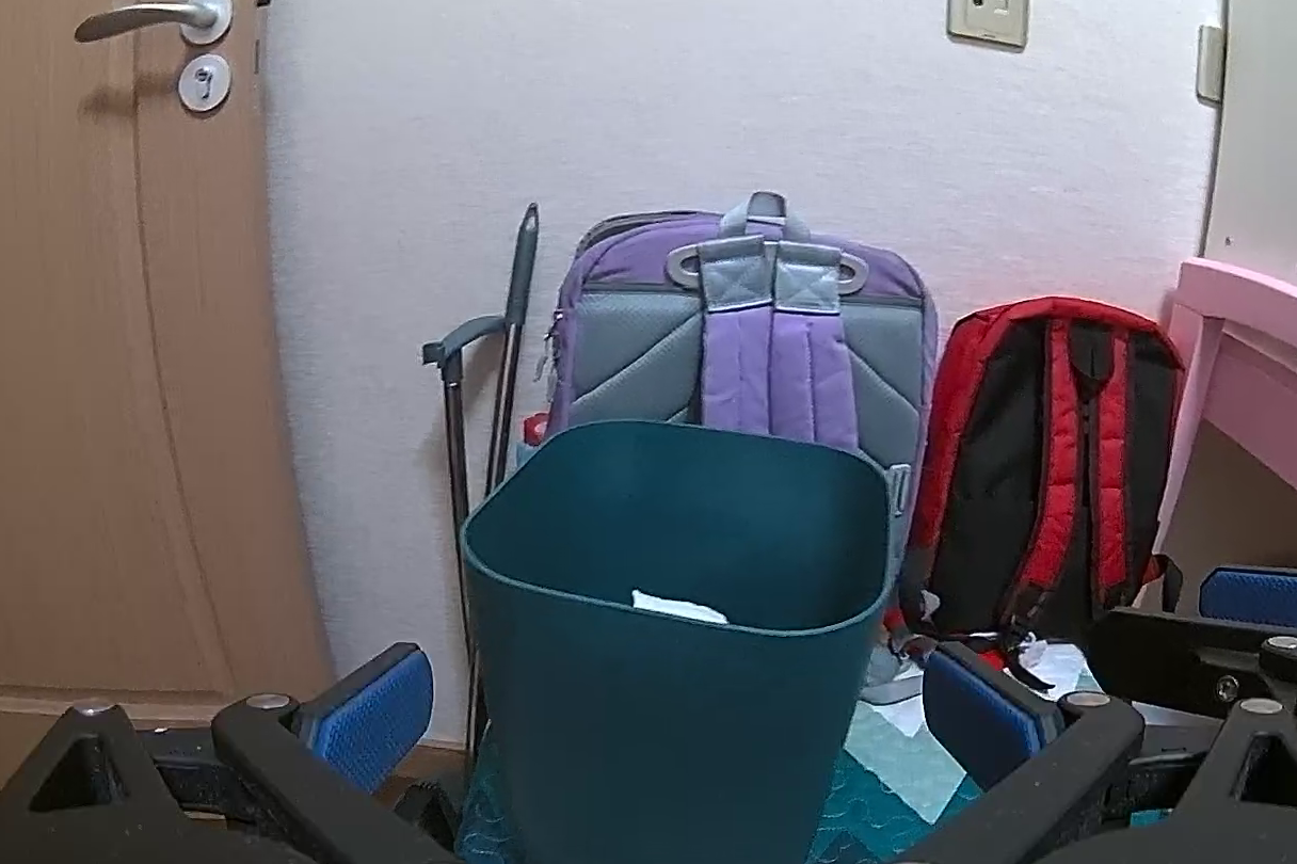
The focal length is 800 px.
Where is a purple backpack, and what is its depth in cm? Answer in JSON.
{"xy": [738, 319], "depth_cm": 57.6}
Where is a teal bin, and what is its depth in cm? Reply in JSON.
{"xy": [655, 744], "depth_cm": 37.5}
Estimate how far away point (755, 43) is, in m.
0.661
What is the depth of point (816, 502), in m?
0.531
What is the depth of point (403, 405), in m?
0.804
